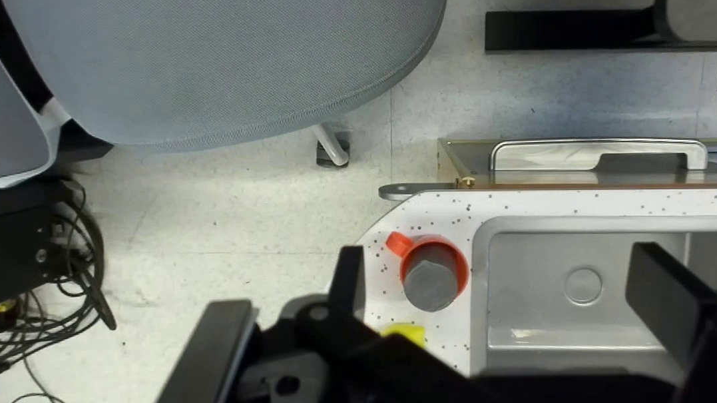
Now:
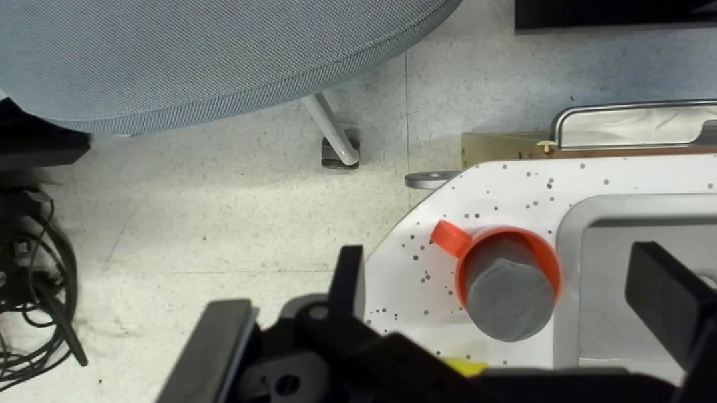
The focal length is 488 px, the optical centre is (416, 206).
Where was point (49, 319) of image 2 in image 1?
[80, 290]
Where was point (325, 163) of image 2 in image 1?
[319, 162]
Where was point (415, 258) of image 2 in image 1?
[377, 255]
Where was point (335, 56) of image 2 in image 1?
[326, 102]
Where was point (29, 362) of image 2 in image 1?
[63, 326]
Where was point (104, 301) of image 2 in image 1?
[128, 275]
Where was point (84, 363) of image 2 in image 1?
[112, 327]
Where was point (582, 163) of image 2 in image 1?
[490, 194]
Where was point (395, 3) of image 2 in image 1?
[370, 65]
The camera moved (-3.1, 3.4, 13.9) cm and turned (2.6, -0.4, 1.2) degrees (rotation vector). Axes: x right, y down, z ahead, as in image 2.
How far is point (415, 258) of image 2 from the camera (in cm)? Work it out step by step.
Match in image 1: (377, 255)
Lens distortion: small
Corrected for the turn = (377, 255) rotated by (-2.6, 0.4, -1.2) degrees = (381, 278)
Parallax in x = 381 - 415 = -34 px
Pixels from centre = 381 - 416 = -35 px
Depth = (focal length · move right - pixels from centre · move ahead) / parallax = (488 · (-3.1) - (-35) · 13.9) / (-34) = (-1512.8 - (-486.5)) / (-34) = -1026.3 / (-34) = 30.2 cm
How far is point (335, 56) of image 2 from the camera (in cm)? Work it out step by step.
Match in image 1: (326, 102)
Lens distortion: small
Corrected for the turn = (326, 102) rotated by (-2.6, 0.4, -1.2) degrees = (328, 127)
Parallax in y = 127 - 56 = 71 px
Pixels from centre = 127 - 206 = -79 px
Depth = (focal length · move down - pixels from centre · move ahead) / parallax = (488 · 3.4 - (-79) · 13.9) / 71 = (1659.2 - (-1098.1)) / 71 = 2757.3 / 71 = 38.8 cm
